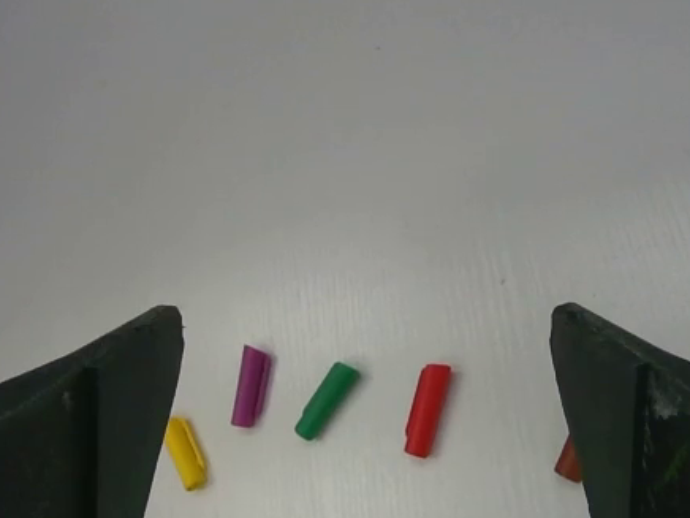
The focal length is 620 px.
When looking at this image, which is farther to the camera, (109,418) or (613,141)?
(613,141)

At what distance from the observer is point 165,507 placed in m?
0.334

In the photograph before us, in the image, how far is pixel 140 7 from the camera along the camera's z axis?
1.601 feet

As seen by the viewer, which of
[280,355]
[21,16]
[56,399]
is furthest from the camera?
[21,16]

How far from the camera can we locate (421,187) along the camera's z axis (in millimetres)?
318

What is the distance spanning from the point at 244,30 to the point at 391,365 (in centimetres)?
25.5

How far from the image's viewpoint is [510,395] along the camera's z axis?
0.874 ft

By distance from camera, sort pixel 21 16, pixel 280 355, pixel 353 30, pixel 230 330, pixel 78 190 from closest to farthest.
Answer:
1. pixel 280 355
2. pixel 230 330
3. pixel 353 30
4. pixel 78 190
5. pixel 21 16

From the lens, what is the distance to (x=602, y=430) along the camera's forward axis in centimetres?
11.5

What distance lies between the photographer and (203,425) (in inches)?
13.33

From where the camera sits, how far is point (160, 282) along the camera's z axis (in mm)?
386

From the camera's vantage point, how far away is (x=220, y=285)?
14.27 inches

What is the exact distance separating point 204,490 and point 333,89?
233mm

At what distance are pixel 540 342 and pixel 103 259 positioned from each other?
289 millimetres

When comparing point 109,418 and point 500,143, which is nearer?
point 109,418

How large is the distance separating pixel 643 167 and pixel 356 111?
0.516ft

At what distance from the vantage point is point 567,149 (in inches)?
11.28

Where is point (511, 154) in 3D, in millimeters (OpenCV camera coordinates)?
(81, -51, 299)

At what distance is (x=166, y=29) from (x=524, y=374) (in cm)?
36.2

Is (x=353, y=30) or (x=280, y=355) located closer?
(x=280, y=355)

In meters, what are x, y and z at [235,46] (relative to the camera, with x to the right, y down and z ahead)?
(-0.074, -0.143, 0.420)

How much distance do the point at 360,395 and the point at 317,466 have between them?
4.0 cm

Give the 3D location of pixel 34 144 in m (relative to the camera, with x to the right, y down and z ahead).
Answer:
(-0.246, -0.090, 0.498)
